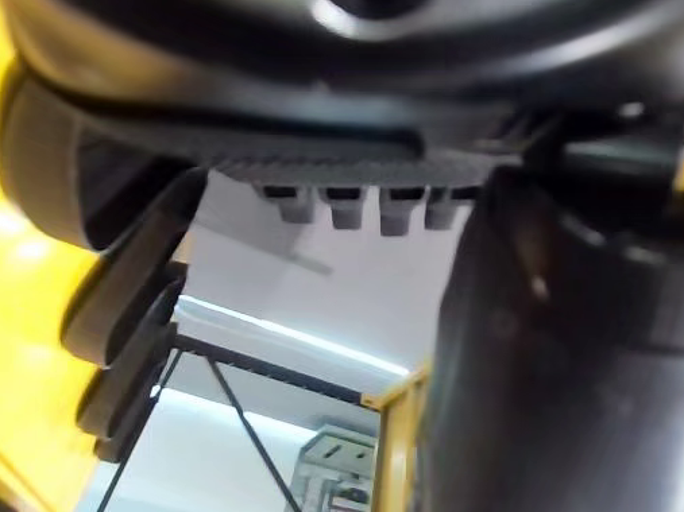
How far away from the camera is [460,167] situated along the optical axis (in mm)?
67

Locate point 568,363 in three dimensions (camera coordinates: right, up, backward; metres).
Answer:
(0.029, -0.014, -0.048)

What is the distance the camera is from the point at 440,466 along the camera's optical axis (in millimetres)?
66

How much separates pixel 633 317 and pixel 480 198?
0.085 ft

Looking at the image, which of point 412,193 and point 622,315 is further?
point 412,193

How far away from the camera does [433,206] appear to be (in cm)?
12.3

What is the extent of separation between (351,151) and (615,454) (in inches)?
2.11

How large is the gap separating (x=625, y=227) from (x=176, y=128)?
0.195 ft

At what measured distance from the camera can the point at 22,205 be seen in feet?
0.769

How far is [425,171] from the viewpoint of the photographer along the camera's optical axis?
71 mm

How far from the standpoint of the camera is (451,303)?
0.219 ft

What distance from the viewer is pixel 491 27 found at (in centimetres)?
4.6

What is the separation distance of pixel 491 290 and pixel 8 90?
23.7 cm

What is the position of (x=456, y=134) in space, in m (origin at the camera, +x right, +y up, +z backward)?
(0.016, 0.017, -0.056)

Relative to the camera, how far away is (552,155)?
0.052 metres

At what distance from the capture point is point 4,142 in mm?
208

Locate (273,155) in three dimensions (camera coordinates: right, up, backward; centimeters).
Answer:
(-1.1, 1.6, -6.4)

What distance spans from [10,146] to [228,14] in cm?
21.7

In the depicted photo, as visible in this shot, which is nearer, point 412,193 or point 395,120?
point 395,120

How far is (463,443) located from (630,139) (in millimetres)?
49
